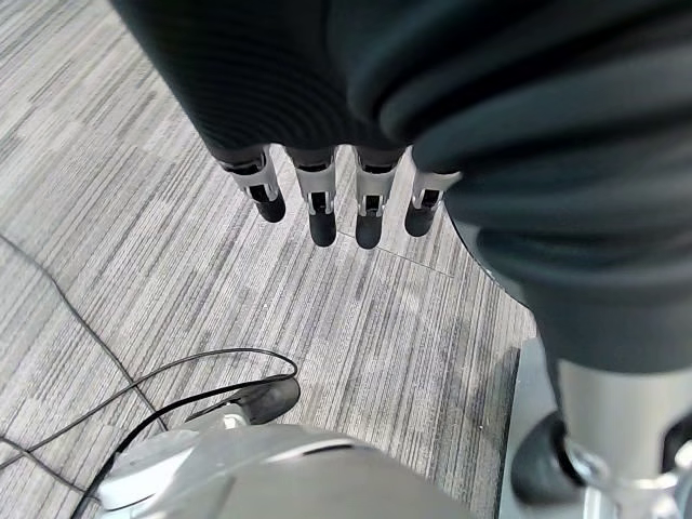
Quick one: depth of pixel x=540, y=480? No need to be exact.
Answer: 18 centimetres.
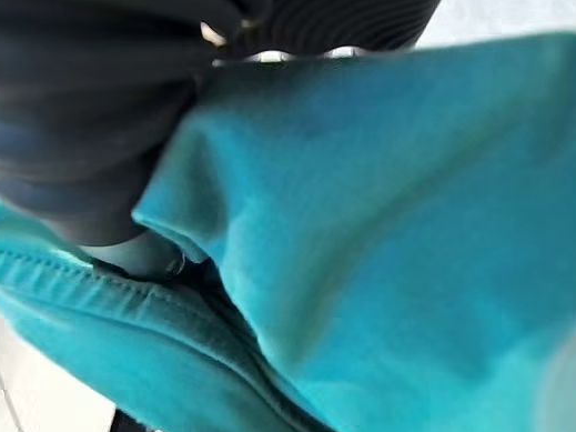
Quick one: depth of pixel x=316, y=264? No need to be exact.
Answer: 7 centimetres.
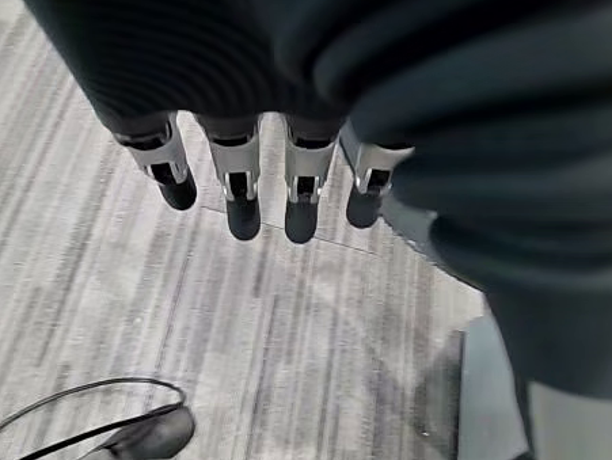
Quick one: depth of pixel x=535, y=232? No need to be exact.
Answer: 7 centimetres.
